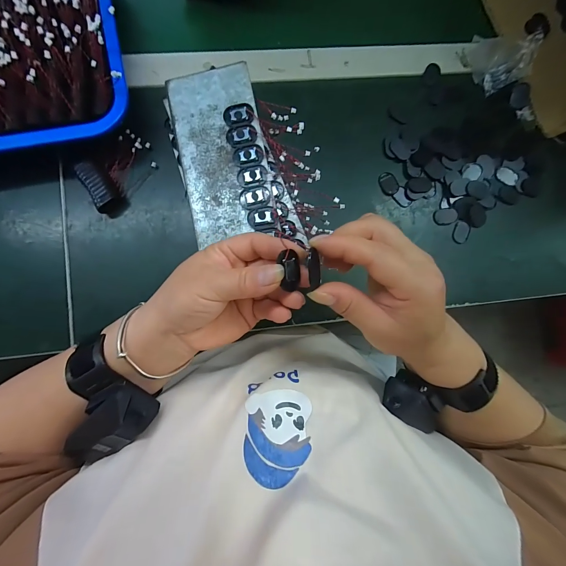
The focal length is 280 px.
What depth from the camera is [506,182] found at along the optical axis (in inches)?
14.29

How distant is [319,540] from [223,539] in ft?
0.172

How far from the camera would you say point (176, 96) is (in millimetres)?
271

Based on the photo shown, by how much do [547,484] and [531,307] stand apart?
1.166 m

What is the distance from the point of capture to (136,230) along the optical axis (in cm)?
32.2

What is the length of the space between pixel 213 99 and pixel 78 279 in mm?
240

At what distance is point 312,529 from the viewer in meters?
0.160

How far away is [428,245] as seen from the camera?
35.4 cm

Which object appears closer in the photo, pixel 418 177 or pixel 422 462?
pixel 422 462

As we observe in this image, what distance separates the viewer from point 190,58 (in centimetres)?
34.3

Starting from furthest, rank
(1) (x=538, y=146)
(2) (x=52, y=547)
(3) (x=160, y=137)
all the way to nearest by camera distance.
(1) (x=538, y=146) > (3) (x=160, y=137) > (2) (x=52, y=547)

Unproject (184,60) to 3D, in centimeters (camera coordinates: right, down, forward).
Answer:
(-11.8, -26.7, 34.2)

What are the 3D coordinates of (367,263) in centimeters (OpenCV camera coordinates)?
(5.1, -1.2, 17.2)

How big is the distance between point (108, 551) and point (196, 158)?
0.279m

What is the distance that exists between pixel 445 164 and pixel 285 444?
364 millimetres

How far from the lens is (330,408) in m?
0.227

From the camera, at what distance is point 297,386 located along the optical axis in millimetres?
237

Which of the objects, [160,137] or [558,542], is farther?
[160,137]

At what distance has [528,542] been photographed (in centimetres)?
16.4

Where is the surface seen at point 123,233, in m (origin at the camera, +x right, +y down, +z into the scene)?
(-0.180, -0.056, 0.323)

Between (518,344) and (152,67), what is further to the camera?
(518,344)

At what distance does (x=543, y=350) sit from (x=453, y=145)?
1.197 metres

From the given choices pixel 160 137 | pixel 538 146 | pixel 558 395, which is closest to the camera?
pixel 160 137
